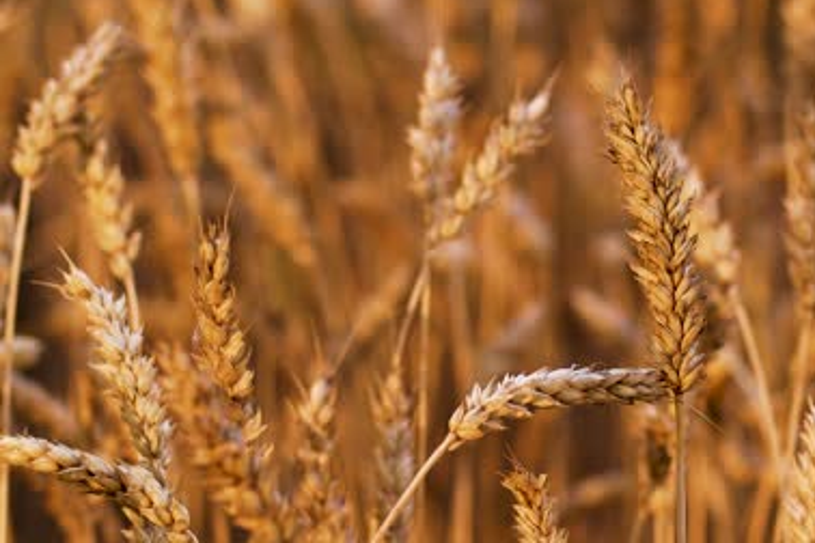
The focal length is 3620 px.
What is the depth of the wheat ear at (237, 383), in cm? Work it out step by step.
Endpoints: (208, 225), (255, 542)
Actual span ≈ 8.3 cm
Apparent span = √((255 - 208)² + (542 - 225)²) = 320 px
Distance from the camera = focal length × actual span / apparent span = 3620 × 8.3 / 320 = 93.9 cm
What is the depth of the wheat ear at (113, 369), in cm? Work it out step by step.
Endpoints: (72, 262), (163, 481)
Actual span ≈ 6.2 cm
Apparent span = √((163 - 72)² + (481 - 262)²) = 237 px
Distance from the camera = focal length × actual span / apparent span = 3620 × 6.2 / 237 = 94.7 cm
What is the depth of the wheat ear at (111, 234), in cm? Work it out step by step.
Endpoints: (88, 156), (141, 328)
Actual span ≈ 5.2 cm
Apparent span = √((141 - 88)² + (328 - 156)²) = 180 px
Distance from the camera = focal length × actual span / apparent span = 3620 × 5.2 / 180 = 104.6 cm
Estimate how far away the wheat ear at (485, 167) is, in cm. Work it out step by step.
Endpoints: (551, 92), (427, 242)
Actual span ≈ 5.7 cm
Apparent span = √((551 - 427)² + (242 - 92)²) = 195 px
Distance from the camera = focal length × actual span / apparent span = 3620 × 5.7 / 195 = 105.8 cm
